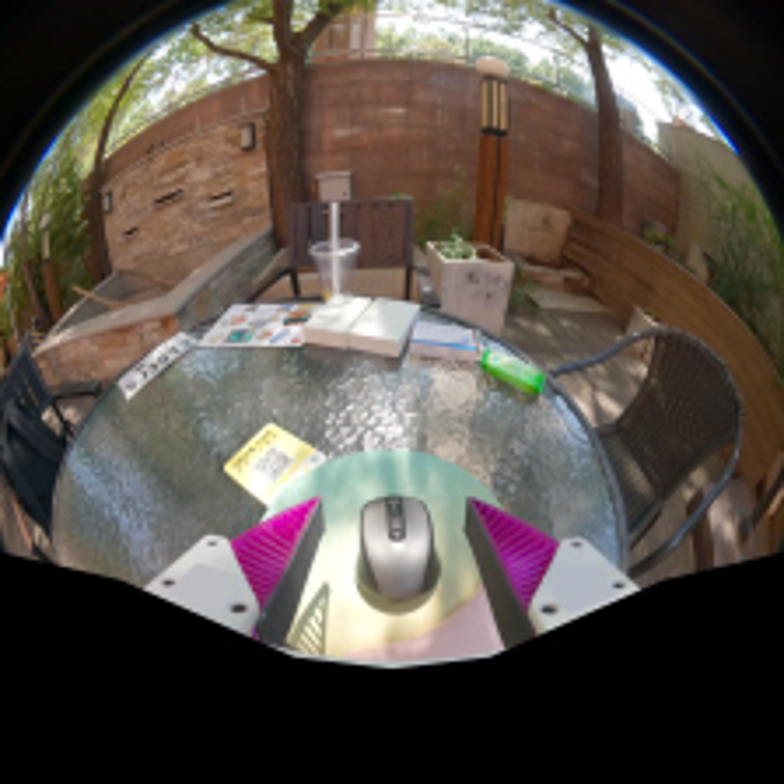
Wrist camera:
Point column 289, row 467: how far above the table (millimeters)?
0 millimeters
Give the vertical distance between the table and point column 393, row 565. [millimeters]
40 millimeters
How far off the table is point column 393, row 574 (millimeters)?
38 millimeters
